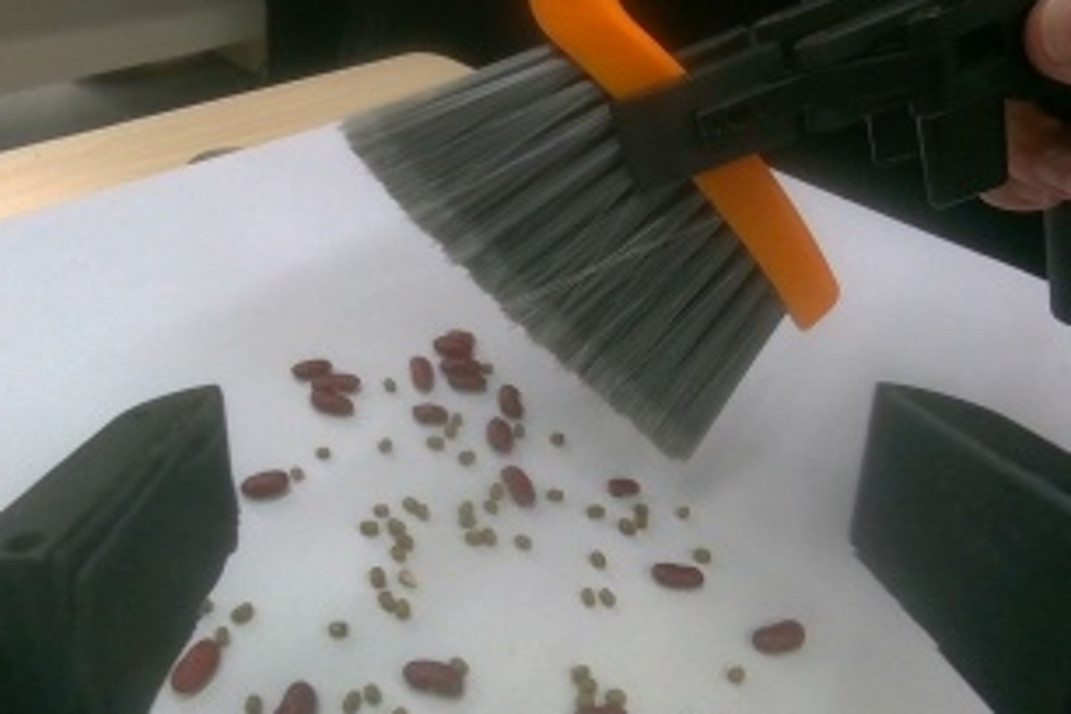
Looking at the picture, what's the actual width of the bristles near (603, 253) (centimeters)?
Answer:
4.9 centimeters
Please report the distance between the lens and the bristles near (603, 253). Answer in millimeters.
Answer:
199 millimeters
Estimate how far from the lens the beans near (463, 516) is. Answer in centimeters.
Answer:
24.4 centimeters
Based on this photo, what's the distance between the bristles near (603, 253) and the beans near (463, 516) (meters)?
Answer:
0.097 meters
